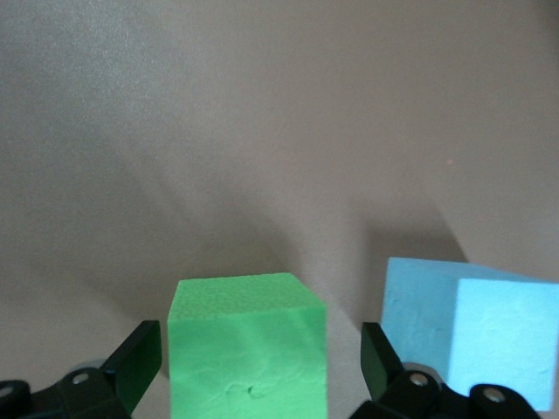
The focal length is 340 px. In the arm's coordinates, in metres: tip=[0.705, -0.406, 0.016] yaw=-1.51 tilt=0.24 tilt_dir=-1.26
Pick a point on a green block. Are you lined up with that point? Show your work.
Green block: at (247, 335)
Where the gripper would land: (260, 341)
Error right in the picture ≈ -0.012 m
Error up in the picture ≈ 0.020 m
Picture right, in the arm's axes = (cos(yaw), sin(yaw)) = (cos(-1.51), sin(-1.51)) = (0.061, -0.998)
Picture up, in the arm's axes = (-sin(yaw), cos(yaw)) = (0.998, 0.061)
Move = error right × picture right + error up × picture up = -0.012 × (0.061, -0.998) + 0.020 × (0.998, 0.061) = (0.019, 0.013) m
Target = tip + move = (0.705, -0.406) + (0.019, 0.013) = (0.724, -0.393) m
Distance to move = √(0.019² + 0.013²) = 0.023 m
Lined up (within 0.02 m)? 0.023 ≥ 0.02, so no
